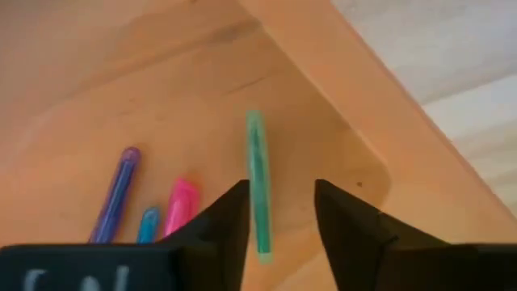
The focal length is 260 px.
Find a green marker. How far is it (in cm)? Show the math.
Pixel: (258, 182)
Opposite edges: (253, 110), (267, 262)
Size in the image = sqrt((267 - 253)^2 + (262 - 110)^2) = 153 px
True size: about 9.3 cm
Distance from the camera = focal length * true size / size in the image = 260 * 9.3 / 153 = 15.8 cm
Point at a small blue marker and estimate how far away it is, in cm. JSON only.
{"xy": [149, 224], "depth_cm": 15.3}
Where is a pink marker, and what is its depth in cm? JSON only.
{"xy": [181, 205], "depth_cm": 14.3}
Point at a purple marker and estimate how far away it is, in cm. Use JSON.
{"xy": [119, 192], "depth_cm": 14.7}
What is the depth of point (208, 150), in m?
0.147
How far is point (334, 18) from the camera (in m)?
0.132
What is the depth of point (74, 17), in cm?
13.4
